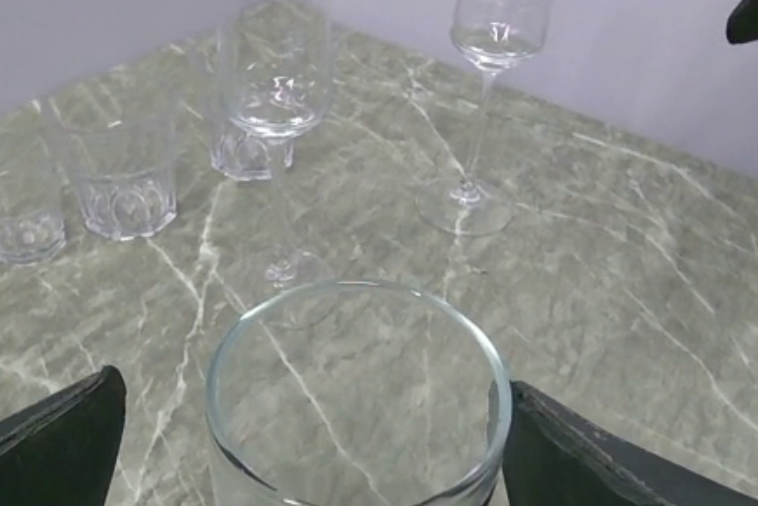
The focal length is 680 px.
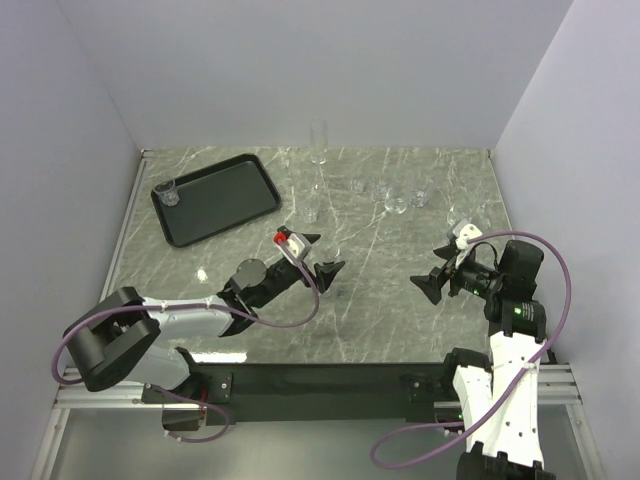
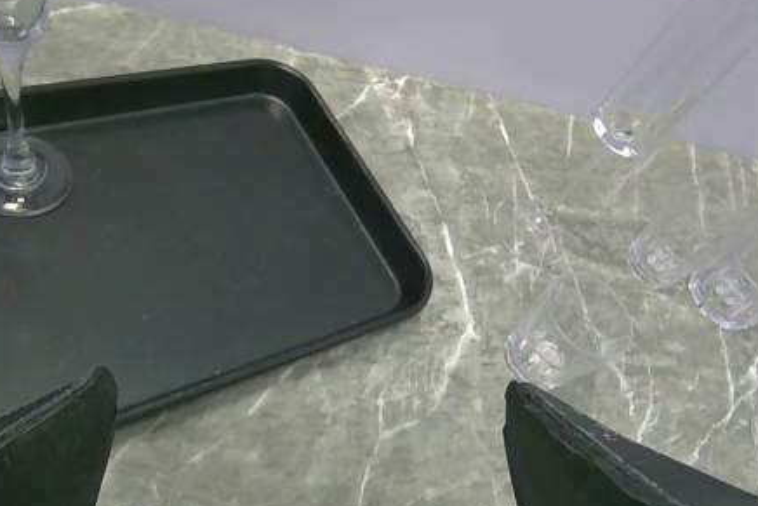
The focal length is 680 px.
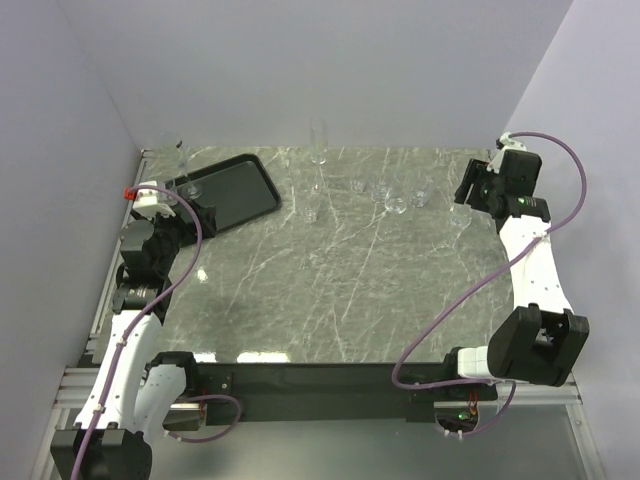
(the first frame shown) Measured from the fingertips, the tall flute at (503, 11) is 34 centimetres away.
